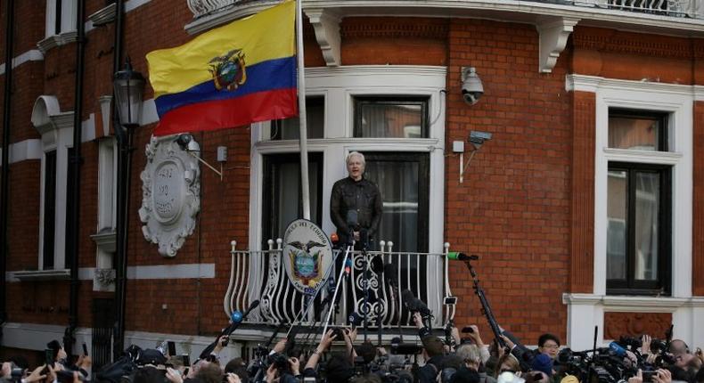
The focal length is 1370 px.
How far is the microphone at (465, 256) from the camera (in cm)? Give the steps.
Opposite edges: (447, 255), (478, 258)
Physical size parallel to the image plane ≈ 34.4 cm
Size in the image = √((478 - 447)² + (258 - 255)²) = 31 px
Depth = focal length · physical size / size in the image = 1370 · 34.4 / 31 = 1520.3 cm
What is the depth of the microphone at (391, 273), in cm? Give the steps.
Opposite edges: (390, 263), (392, 286)
Physical size parallel to the image plane ≈ 25.1 cm
Size in the image = √((392 - 390)² + (286 - 263)²) = 23 px
Depth = focal length · physical size / size in the image = 1370 · 25.1 / 23 = 1495.1 cm
